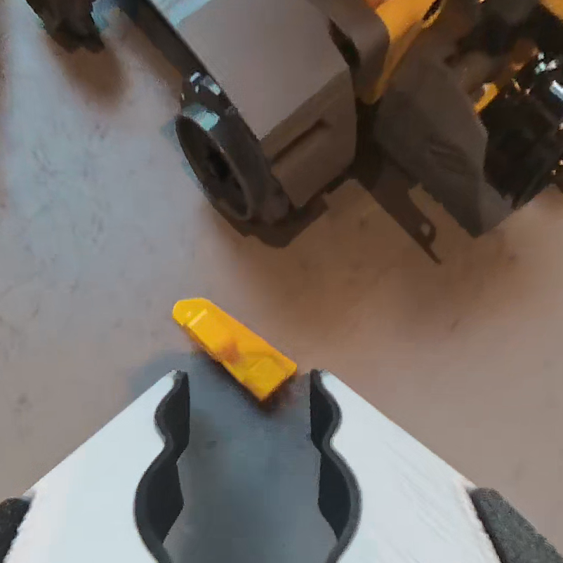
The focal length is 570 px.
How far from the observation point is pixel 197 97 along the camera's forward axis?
15.5cm

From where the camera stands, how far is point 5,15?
20.2 cm

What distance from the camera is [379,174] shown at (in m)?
0.185

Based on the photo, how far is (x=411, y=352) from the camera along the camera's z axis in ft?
0.544
